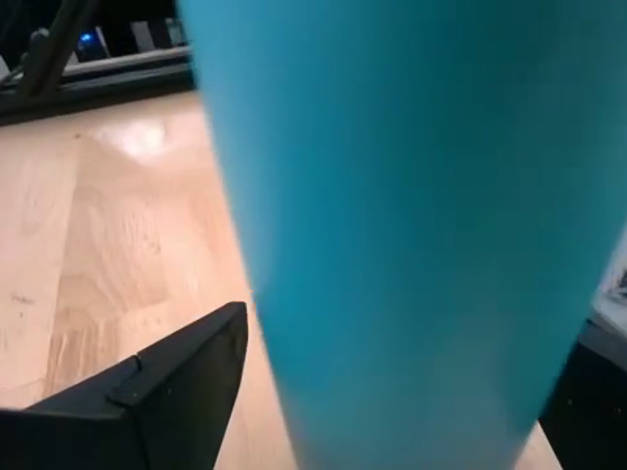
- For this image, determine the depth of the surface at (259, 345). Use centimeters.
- 16.2 centimeters
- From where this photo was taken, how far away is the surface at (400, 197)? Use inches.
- 1.8 inches
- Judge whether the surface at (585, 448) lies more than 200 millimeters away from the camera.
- No
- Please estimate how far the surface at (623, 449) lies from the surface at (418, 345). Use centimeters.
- 4.1 centimeters
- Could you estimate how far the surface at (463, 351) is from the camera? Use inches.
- 2.4 inches
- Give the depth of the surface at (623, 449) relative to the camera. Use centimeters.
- 6.6 centimeters
